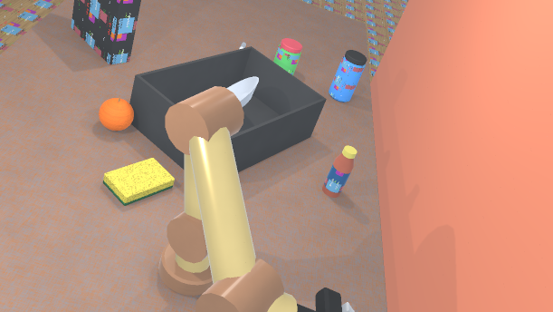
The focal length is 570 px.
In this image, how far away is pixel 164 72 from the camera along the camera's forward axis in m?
1.282

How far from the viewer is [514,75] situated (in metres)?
1.124

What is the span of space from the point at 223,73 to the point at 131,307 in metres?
0.707

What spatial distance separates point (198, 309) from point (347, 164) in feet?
1.964

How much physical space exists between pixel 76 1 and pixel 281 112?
23.60 inches

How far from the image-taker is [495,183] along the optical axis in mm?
1071

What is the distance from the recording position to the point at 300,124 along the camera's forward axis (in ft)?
4.504

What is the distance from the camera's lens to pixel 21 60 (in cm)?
135.1

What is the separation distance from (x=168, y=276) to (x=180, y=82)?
54.0 cm

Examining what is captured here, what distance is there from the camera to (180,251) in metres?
0.935

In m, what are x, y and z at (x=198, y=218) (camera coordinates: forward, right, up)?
(0.906, -0.121, -0.097)

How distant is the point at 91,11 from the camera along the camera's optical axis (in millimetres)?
1441

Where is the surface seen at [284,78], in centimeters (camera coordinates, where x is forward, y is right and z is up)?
(145.7, 2.1, 19.8)

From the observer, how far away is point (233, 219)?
30.33 inches

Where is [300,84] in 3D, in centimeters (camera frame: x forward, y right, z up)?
(143.0, 6.1, 17.8)

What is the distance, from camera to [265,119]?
4.817ft
